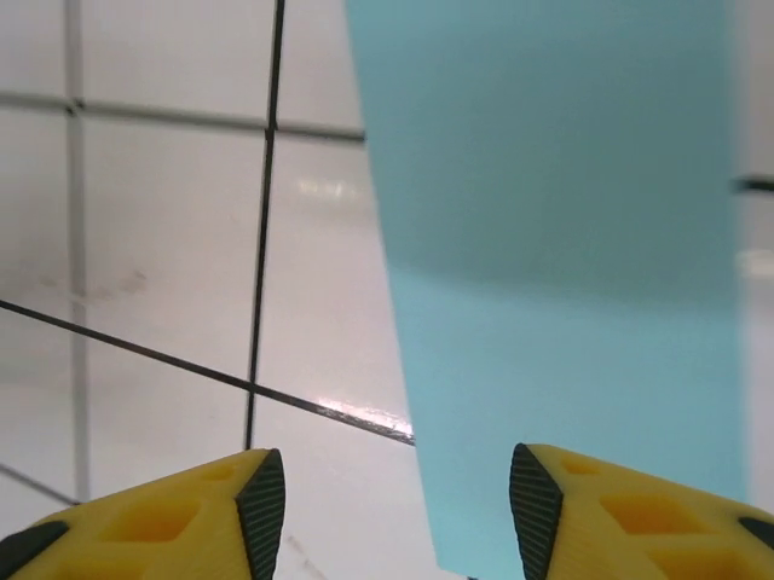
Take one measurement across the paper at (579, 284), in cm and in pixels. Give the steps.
Physical span: about 9.9 cm
Opposite edges: (391, 291), (736, 279)
Span in the image = sqrt((736 - 391)^2 + (291 - 279)^2) = 345 px
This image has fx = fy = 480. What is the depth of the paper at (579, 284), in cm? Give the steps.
Distance = focal length * physical span / span in the image = 480 * 9.9 / 345 = 13.8 cm
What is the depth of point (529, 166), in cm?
14.0
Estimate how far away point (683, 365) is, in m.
0.135
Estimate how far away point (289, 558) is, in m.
0.202
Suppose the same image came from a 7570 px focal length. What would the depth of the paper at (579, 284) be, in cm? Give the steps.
Distance = focal length * physical span / span in the image = 7570 * 9.9 / 345 = 217.2 cm
